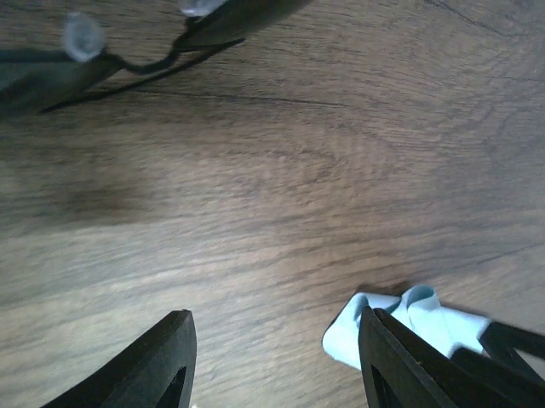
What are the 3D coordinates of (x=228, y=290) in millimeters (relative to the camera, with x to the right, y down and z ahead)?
(-20, 35, 141)

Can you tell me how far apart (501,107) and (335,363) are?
16.8cm

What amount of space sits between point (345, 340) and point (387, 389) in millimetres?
109

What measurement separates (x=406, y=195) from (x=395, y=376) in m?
0.117

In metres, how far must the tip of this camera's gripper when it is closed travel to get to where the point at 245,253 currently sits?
0.048

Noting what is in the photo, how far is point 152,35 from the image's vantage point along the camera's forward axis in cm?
10.0

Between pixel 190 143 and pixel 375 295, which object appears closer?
pixel 190 143

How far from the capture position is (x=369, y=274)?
0.175m

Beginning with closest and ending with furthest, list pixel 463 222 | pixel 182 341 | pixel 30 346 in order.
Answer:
pixel 182 341, pixel 30 346, pixel 463 222

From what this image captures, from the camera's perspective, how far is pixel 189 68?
4.24 inches

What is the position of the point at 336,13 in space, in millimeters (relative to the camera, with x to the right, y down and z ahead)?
(23, -72, 123)

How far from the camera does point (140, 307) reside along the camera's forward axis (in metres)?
0.127

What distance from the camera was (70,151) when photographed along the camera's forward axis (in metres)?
0.101

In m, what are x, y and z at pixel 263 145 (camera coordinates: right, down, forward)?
(-0.005, -0.023, 0.127)

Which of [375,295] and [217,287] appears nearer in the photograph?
[217,287]

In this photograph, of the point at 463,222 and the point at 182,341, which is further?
the point at 463,222

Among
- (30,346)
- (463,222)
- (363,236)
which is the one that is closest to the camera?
(30,346)

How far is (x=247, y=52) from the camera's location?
0.374ft

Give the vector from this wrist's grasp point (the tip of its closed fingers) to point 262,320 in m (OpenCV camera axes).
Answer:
(-0.007, 0.018, 0.060)

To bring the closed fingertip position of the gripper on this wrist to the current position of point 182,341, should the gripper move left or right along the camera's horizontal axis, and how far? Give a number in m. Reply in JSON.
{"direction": "left", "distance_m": 0.024}

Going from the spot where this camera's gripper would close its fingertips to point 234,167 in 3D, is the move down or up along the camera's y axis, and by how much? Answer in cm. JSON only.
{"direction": "up", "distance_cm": 5.0}

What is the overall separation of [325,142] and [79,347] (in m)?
0.123

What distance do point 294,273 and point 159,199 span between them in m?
0.070

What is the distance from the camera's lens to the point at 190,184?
4.73 inches

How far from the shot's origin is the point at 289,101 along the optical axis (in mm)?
126

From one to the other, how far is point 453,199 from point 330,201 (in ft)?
0.273

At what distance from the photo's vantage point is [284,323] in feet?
0.528
